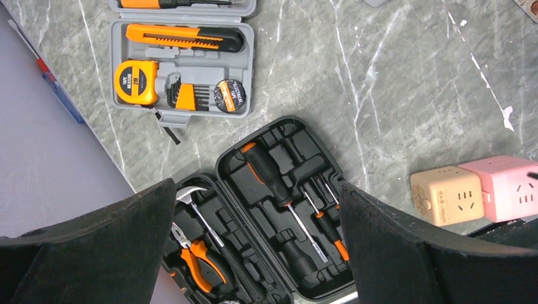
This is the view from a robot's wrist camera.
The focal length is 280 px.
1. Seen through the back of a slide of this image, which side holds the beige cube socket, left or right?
left
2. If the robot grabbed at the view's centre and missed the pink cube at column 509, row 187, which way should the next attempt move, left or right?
right
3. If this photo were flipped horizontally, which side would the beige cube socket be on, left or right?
left
